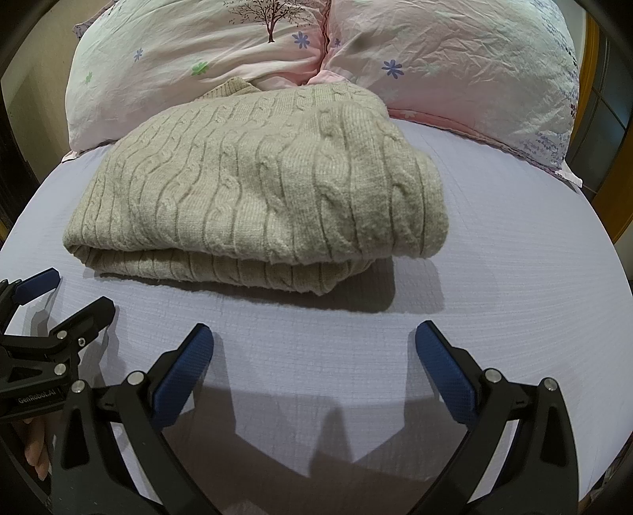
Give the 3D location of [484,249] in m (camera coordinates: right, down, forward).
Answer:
(0.114, -0.008, 0.135)

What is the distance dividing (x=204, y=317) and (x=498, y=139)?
0.39m

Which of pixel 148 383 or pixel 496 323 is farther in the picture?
pixel 496 323

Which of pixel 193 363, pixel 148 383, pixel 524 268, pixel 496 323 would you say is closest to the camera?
pixel 148 383

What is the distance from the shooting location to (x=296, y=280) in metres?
0.10

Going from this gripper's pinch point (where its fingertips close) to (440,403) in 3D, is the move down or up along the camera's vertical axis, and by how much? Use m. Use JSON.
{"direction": "down", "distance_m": 0.026}

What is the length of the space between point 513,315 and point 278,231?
13.9 cm

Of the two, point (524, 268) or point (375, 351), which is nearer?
point (375, 351)

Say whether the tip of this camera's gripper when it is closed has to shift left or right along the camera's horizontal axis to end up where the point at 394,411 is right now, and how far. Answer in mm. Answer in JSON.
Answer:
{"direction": "right", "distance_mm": 32}

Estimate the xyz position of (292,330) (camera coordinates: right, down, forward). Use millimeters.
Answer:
(-10, 30, 105)

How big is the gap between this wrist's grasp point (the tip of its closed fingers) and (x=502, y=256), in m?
0.13

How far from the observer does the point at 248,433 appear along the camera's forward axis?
7.7 centimetres

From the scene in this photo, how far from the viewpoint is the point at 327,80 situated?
23.2cm

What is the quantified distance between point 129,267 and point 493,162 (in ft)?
1.18

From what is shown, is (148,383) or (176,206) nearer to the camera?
(148,383)

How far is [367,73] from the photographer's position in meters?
0.22

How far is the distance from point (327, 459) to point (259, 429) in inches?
1.17

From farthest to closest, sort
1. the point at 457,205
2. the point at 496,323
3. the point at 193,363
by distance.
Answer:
the point at 457,205, the point at 496,323, the point at 193,363

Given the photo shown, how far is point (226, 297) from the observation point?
11.3 centimetres

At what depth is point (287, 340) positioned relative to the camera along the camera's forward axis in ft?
0.33

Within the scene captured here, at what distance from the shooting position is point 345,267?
0.318ft

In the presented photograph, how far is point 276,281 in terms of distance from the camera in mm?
102

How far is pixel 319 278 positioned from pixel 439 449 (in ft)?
0.31

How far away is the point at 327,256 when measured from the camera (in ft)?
0.28

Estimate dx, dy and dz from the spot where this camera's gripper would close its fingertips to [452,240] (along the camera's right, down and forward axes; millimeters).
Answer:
(87, -50, 9)

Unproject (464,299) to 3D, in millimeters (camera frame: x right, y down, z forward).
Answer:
(81, 21, 114)
